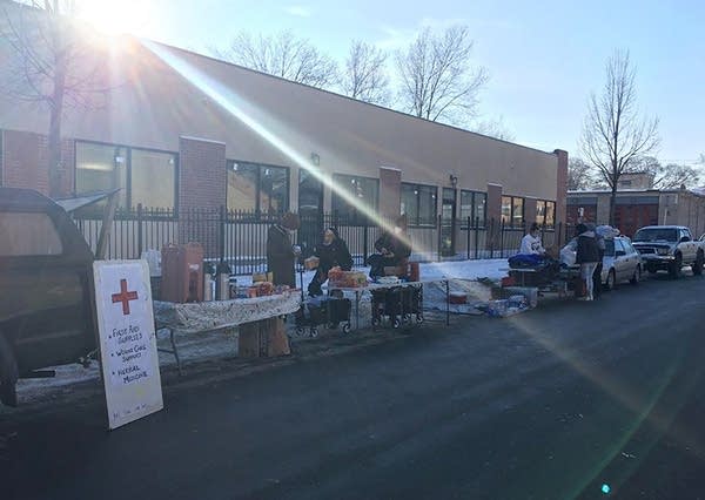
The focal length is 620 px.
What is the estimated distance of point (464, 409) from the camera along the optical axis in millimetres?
5938

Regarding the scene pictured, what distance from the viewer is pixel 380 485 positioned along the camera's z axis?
4.14 meters

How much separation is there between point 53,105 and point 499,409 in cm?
1018

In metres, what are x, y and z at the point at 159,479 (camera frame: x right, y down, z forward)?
(-1.31, 1.56, 4.23)

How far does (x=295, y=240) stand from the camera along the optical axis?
1956cm

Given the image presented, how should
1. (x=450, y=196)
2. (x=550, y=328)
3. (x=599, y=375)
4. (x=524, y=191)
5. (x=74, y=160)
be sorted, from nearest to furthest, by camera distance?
(x=599, y=375) → (x=550, y=328) → (x=74, y=160) → (x=450, y=196) → (x=524, y=191)

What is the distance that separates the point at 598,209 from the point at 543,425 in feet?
158

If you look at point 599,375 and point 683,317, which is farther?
point 683,317

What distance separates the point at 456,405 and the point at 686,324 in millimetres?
7361

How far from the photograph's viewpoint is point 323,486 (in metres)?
4.13

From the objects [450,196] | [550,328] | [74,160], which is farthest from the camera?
[450,196]

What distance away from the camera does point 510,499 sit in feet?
12.9

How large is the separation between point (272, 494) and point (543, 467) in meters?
1.93

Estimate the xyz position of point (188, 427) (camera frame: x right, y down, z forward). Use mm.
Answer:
(-1394, 1513, 5305)

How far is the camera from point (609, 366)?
778 centimetres

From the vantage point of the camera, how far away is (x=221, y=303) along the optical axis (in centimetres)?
696

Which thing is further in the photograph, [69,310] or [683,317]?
[683,317]

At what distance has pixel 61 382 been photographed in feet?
22.0

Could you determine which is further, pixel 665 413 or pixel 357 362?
pixel 357 362

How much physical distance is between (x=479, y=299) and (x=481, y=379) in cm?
662

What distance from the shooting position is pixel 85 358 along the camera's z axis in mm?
5609

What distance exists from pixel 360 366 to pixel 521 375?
6.33 ft

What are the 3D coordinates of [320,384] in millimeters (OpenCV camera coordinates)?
(-353, 1470, 6816)
